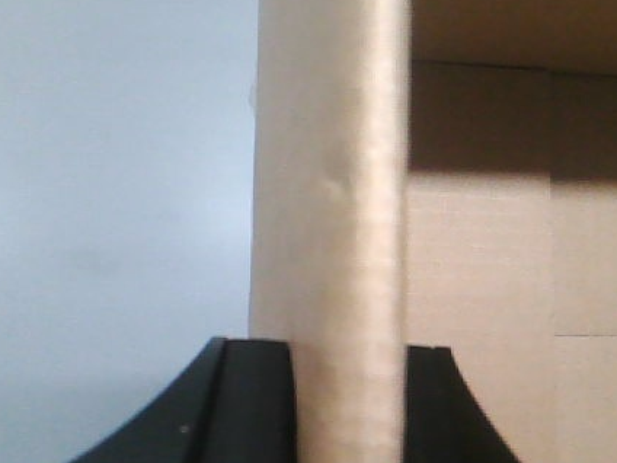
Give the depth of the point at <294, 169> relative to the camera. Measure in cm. 12.1 cm from the camera.
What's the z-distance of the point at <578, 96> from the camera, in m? Somewhere near 0.362 m.
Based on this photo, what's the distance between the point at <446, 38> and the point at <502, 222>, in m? About 0.090 m apart.
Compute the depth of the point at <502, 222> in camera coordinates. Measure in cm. Close to 33.9 cm.
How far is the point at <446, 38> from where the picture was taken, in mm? It's 309 mm away.
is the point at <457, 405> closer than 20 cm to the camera yes
